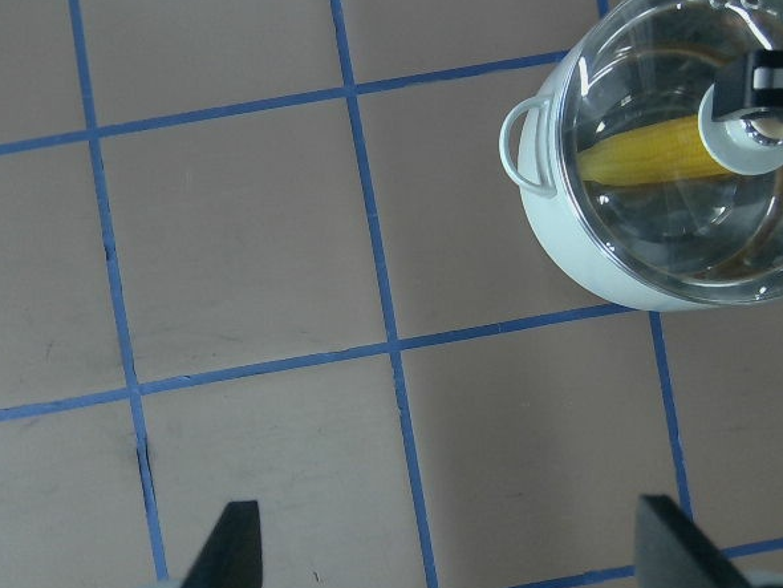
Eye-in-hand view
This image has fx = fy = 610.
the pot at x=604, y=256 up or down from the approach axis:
Up.
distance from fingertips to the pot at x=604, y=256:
31.5 centimetres.
